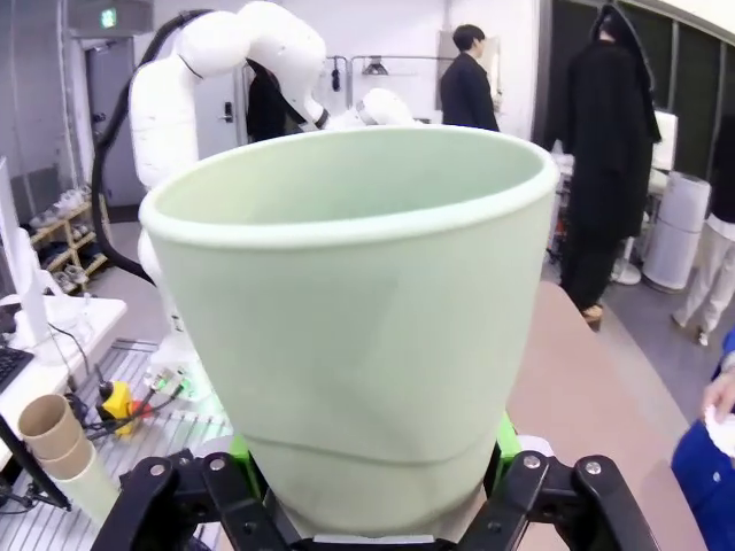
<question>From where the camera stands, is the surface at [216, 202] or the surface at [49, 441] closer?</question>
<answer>The surface at [216, 202]</answer>
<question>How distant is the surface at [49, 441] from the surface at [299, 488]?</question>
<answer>51.0 centimetres</answer>
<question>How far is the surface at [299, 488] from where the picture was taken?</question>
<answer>8.8 centimetres</answer>
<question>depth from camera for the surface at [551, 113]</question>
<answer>363.5 centimetres</answer>
